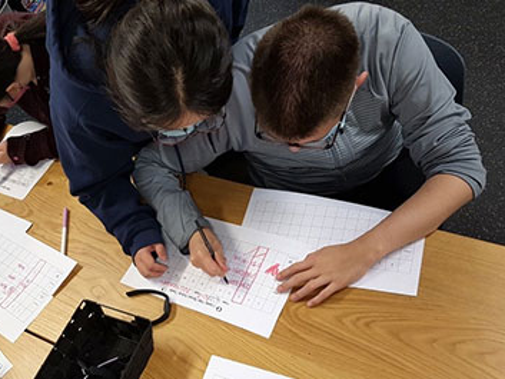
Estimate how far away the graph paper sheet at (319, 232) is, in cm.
99.2
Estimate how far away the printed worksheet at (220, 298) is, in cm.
97.4
